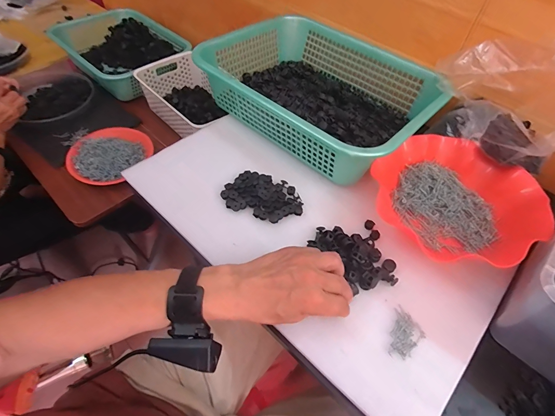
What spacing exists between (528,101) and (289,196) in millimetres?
389

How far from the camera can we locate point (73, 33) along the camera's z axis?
1099 millimetres

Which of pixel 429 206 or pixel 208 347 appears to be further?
pixel 429 206

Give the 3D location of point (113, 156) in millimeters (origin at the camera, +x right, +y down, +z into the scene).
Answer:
(-385, -120, 761)

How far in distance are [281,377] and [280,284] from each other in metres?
0.554

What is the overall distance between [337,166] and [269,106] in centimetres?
13.8

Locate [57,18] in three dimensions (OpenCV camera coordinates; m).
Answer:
(-0.863, -0.746, 1.271)

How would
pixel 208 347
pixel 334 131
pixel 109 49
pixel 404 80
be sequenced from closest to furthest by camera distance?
pixel 208 347 < pixel 334 131 < pixel 404 80 < pixel 109 49

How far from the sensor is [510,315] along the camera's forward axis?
1.202 feet

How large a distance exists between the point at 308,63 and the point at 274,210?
1.340 feet

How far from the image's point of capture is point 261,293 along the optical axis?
332 mm

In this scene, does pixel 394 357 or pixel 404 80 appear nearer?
pixel 394 357

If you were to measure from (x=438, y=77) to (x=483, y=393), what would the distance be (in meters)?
0.460

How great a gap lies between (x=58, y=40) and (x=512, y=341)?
128.8 centimetres

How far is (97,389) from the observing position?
16.50 inches

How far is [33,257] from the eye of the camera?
2.818 feet

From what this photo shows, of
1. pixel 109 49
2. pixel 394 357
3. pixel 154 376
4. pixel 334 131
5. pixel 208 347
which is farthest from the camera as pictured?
pixel 109 49

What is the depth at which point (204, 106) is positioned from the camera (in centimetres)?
89.5

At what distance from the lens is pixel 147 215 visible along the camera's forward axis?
3.254 feet

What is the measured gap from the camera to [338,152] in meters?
0.448

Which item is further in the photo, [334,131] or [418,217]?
[334,131]

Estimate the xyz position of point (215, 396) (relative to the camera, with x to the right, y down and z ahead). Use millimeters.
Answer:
(-90, 276, 472)

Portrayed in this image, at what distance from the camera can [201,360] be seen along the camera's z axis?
0.320 metres
